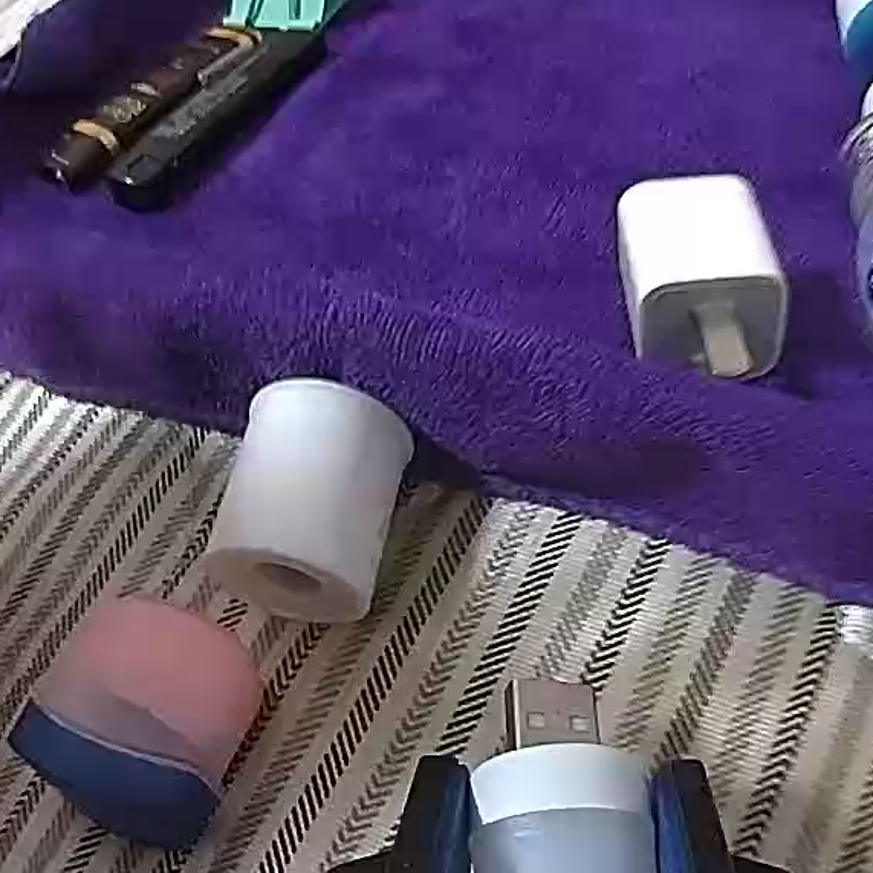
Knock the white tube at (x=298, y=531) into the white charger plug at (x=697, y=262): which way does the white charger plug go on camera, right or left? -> Right.
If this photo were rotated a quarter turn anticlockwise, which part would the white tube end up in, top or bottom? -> Bottom.
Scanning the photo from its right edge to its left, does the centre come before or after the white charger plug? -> After.
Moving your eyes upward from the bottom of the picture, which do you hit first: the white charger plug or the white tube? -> The white tube.
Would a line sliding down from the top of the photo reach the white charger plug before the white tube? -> Yes.
